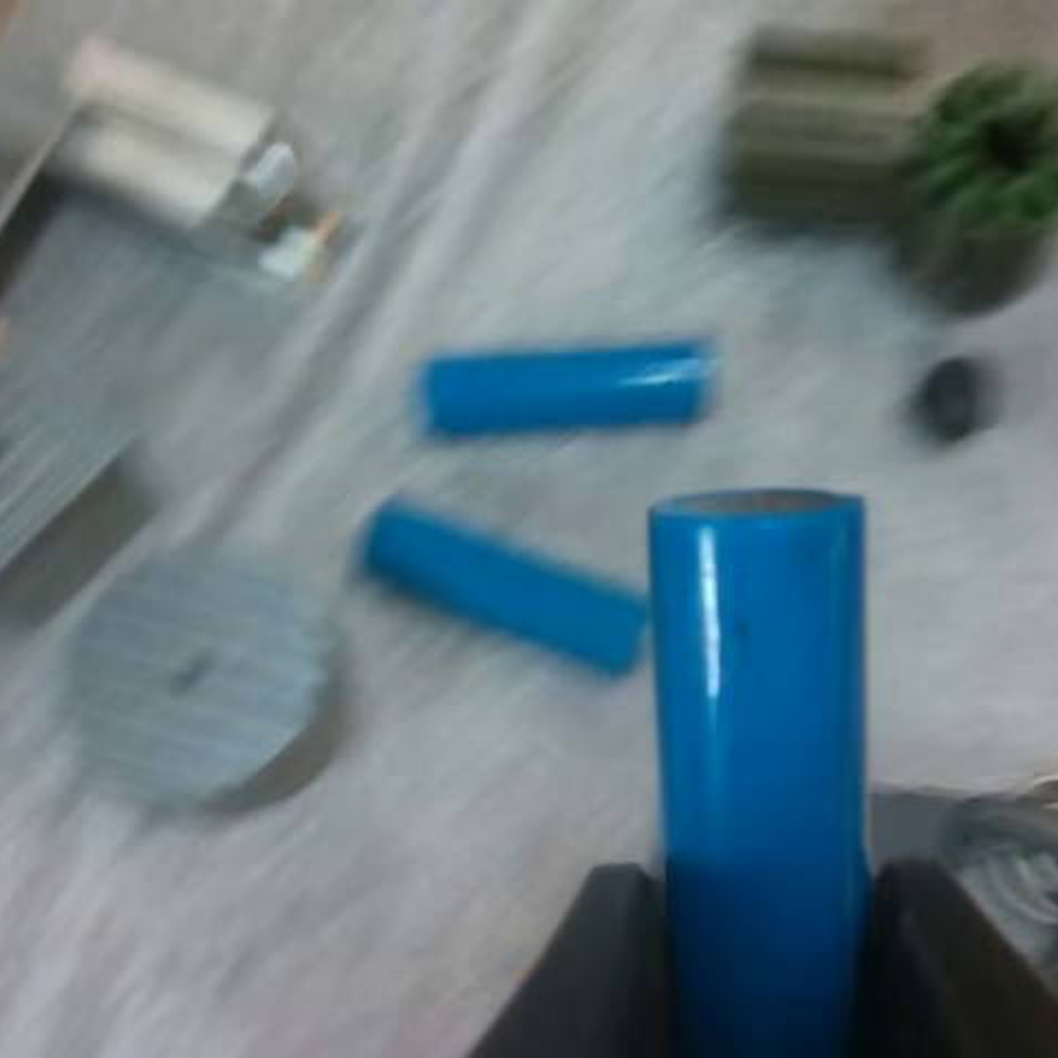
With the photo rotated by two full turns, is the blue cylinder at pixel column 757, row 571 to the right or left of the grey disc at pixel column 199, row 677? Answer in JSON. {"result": "right"}
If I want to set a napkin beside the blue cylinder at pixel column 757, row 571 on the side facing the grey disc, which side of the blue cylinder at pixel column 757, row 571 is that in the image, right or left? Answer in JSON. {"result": "left"}
